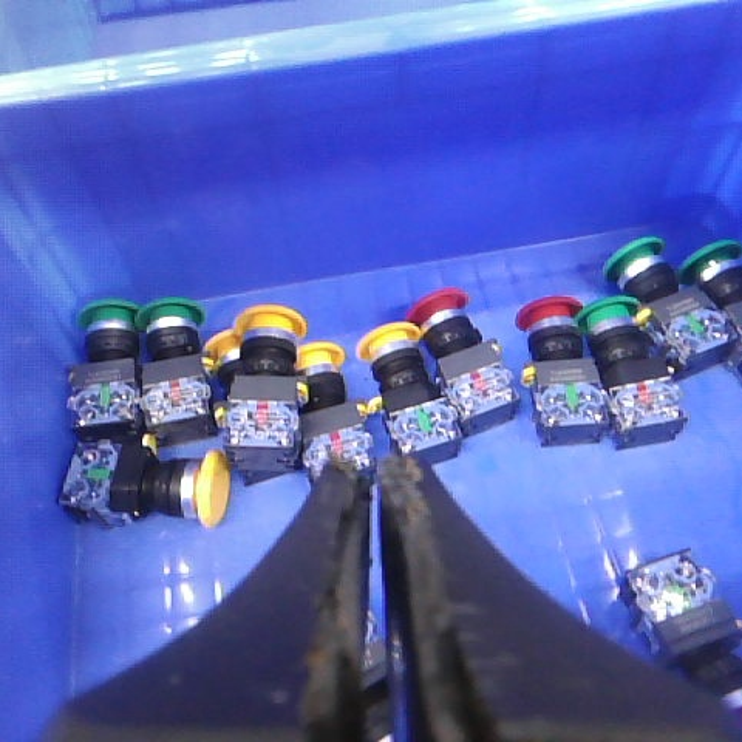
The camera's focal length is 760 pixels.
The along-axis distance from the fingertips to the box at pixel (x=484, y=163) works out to 0.319 meters.
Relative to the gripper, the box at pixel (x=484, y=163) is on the right.
